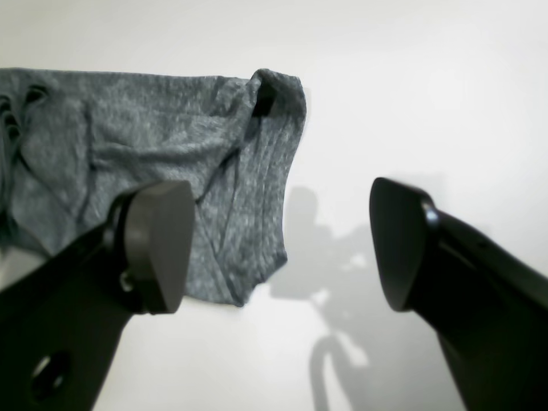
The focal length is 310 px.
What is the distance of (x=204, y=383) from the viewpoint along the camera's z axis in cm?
23.5

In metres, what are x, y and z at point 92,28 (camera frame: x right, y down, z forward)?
(-0.186, -0.182, 0.322)

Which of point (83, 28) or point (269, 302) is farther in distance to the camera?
point (83, 28)

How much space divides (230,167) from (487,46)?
238 mm

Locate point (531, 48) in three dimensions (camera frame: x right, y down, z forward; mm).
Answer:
(213, -130, 252)

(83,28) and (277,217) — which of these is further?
(83,28)

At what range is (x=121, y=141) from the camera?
0.276 meters

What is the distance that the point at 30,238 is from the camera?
0.277 m

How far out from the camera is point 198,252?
247mm

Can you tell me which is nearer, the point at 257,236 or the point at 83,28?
the point at 257,236

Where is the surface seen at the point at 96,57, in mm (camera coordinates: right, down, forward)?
(-177, -147, 314)

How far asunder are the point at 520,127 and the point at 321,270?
192 mm

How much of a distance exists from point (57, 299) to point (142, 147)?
0.750ft

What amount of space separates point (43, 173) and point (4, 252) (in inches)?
3.12

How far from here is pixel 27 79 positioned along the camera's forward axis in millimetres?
309

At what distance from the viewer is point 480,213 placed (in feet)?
0.759

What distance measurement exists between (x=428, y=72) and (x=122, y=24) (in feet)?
0.977

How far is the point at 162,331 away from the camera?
24.7 centimetres

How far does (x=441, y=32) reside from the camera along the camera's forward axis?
0.267 meters

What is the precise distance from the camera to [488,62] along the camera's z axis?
10.04 inches

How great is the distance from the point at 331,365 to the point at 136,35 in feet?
1.139
